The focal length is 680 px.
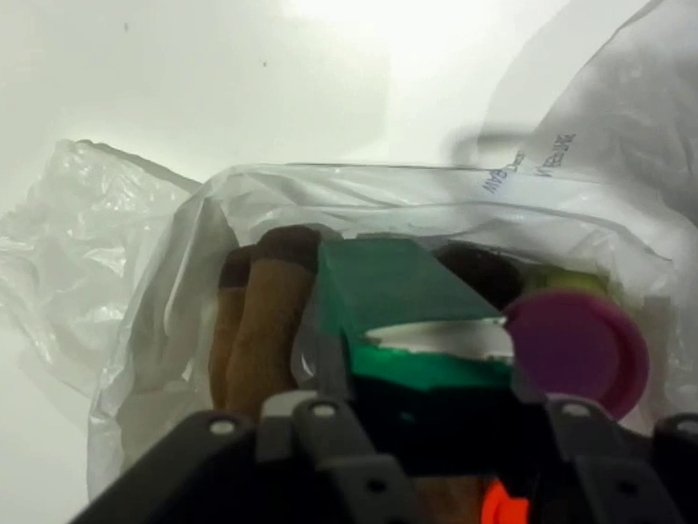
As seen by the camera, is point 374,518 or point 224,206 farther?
point 224,206

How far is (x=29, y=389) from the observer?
371 mm

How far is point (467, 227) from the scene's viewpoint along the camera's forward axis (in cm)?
25.4

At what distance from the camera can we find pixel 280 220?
0.881 feet

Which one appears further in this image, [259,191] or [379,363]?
[259,191]

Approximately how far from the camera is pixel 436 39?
0.264 m

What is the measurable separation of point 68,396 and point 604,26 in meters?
0.311

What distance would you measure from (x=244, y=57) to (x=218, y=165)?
0.048 m

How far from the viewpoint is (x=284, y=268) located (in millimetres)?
260

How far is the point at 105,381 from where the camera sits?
0.259 meters

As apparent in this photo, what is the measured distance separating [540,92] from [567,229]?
0.173 ft

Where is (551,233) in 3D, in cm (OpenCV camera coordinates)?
(7.1, -1.0, 25.1)

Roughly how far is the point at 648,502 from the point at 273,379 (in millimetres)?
160

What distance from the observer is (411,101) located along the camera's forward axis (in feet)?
0.896

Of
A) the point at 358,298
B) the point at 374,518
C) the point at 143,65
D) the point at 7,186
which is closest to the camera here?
the point at 374,518

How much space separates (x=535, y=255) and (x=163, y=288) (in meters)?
0.143

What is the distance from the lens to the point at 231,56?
0.936 ft

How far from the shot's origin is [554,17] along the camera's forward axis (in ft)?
0.829

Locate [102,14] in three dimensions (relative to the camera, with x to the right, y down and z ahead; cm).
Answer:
(-10.7, -10.8, 29.4)

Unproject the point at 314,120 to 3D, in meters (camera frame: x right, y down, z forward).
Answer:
(-0.015, -0.058, 0.285)

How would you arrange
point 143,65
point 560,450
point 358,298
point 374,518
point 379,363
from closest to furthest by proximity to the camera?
1. point 374,518
2. point 560,450
3. point 379,363
4. point 358,298
5. point 143,65

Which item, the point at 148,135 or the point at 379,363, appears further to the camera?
the point at 148,135

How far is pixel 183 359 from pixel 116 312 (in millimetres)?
54
